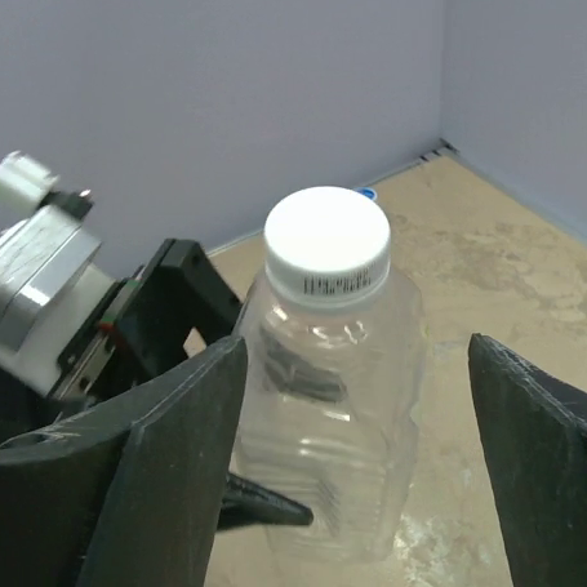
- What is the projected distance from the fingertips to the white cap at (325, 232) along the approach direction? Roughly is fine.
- For the fingertips to be even with the white cap at (325, 232), the arm must advance 1 inch.
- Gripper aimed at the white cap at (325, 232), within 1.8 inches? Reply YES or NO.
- YES
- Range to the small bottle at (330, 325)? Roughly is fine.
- Relative to the camera, the small bottle at (330, 325) sits at a depth of 6 inches.
